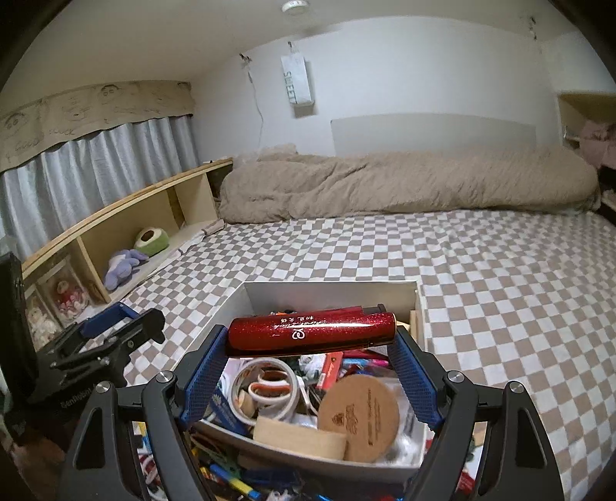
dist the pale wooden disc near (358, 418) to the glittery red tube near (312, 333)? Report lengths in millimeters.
149

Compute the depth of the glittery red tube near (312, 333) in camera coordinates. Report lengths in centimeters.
10.1

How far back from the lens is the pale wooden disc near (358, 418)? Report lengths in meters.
0.187

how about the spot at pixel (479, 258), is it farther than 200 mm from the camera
Yes

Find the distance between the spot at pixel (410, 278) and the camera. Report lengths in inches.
20.3

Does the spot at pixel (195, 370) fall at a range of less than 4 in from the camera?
Yes

